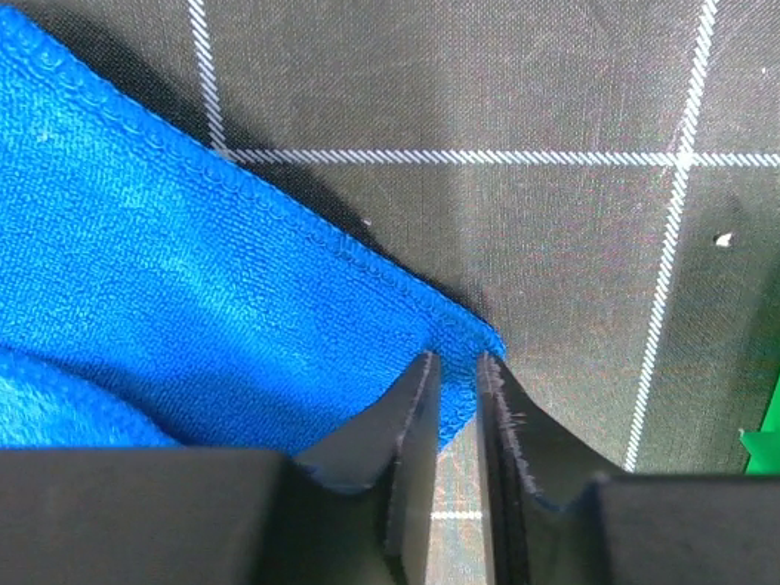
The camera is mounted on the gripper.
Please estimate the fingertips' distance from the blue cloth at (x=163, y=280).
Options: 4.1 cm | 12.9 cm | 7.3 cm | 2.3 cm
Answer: 7.3 cm
